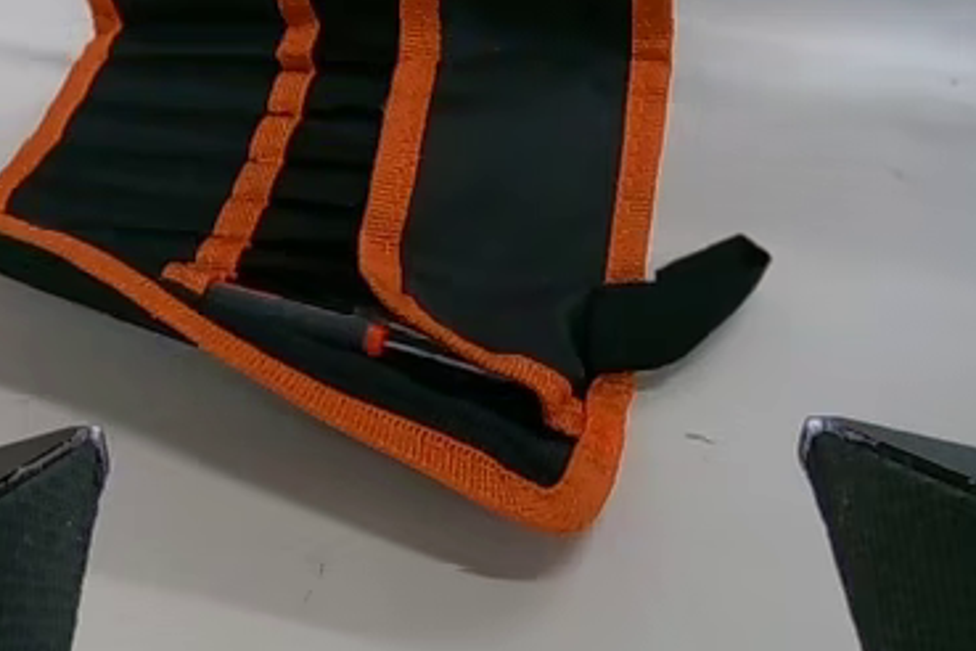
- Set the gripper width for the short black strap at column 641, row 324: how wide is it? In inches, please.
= 0.7
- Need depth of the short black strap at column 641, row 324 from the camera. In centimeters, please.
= 22.2
